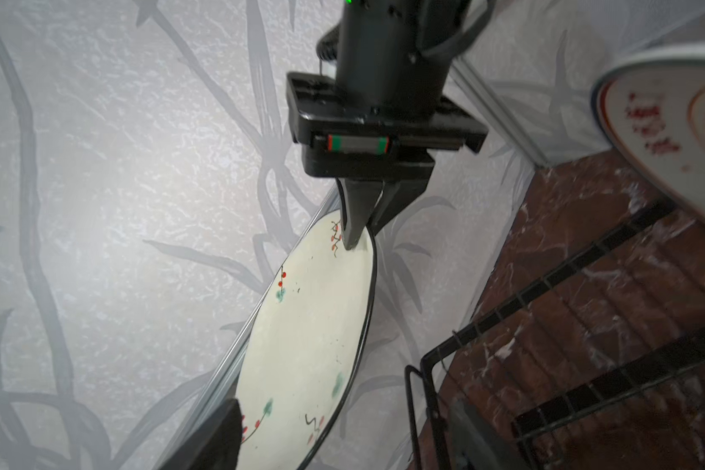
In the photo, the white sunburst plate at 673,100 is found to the right of the gripper.
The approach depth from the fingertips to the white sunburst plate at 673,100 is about 8.9 cm.
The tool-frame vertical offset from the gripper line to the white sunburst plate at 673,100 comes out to 8.7 cm up.
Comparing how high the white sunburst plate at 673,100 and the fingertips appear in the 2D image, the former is higher.
